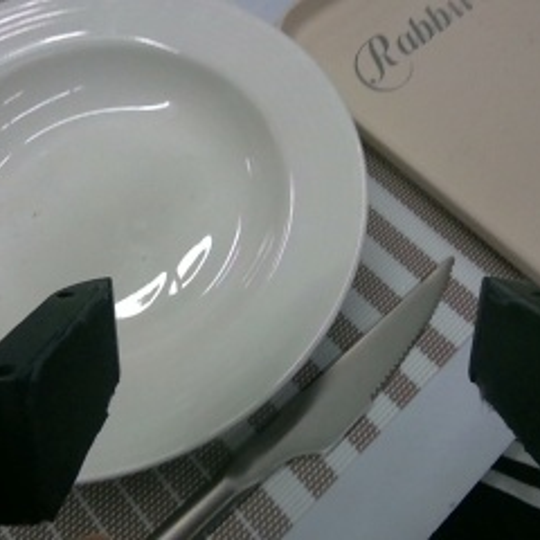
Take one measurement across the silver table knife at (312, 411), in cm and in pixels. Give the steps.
True size ≈ 2.3 cm
Edges: (297, 395), (339, 441)
Size in pixels = √((339 - 297)² + (441 - 395)²) = 62 px
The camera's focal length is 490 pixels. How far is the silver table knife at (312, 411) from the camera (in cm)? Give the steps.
Distance = focal length · true size / size in pixels = 490 · 2.3 / 62 = 18.2 cm
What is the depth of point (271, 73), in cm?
20.7
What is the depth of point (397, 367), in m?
0.191
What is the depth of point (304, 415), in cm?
18.3
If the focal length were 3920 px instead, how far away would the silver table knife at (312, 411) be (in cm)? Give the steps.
Distance = focal length · true size / size in pixels = 3920 · 2.3 / 62 = 145.4 cm
